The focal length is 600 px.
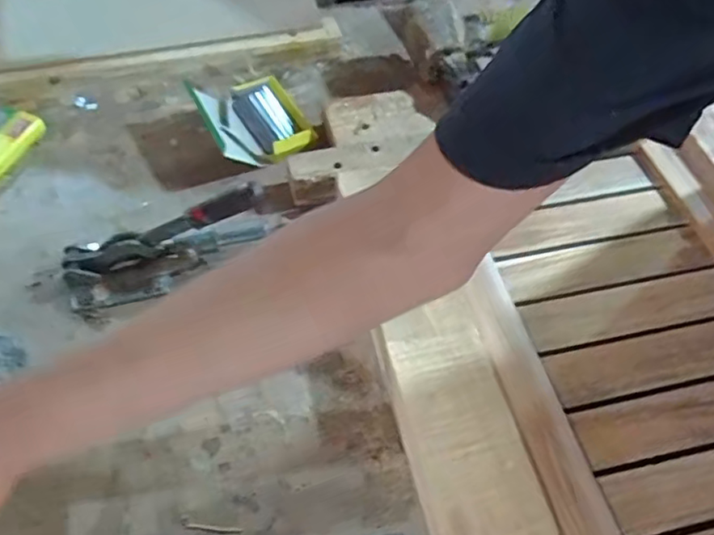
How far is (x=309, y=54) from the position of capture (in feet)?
2.496

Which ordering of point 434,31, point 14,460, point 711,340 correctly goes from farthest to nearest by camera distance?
1. point 434,31
2. point 711,340
3. point 14,460

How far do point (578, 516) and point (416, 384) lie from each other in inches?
5.79

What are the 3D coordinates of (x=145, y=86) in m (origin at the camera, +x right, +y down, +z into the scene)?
(-0.256, -0.220, 0.716)

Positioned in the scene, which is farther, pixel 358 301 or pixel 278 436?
pixel 278 436

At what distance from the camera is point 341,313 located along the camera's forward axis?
33.1 centimetres

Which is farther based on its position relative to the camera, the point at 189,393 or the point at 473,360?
the point at 473,360

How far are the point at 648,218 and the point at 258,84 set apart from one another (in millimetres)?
464

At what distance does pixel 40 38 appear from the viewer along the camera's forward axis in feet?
2.851

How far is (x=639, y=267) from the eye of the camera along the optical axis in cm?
57.2

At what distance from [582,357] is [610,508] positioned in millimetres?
124

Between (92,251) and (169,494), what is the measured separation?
9.32 inches

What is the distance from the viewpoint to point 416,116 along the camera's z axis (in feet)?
2.151

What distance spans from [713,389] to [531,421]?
164mm

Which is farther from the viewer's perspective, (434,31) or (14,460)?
(434,31)

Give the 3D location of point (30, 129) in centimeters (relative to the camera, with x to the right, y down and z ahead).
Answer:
(-36.4, -15.4, 65.5)

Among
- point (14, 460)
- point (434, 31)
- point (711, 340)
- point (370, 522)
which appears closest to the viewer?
point (14, 460)

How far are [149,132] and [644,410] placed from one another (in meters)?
0.584

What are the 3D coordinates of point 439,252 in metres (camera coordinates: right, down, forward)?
(0.044, -0.008, 0.319)

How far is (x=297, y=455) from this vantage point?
0.485 m

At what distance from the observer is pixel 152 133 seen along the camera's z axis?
68.6 centimetres

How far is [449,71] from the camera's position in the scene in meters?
0.666

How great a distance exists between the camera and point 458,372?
474 mm
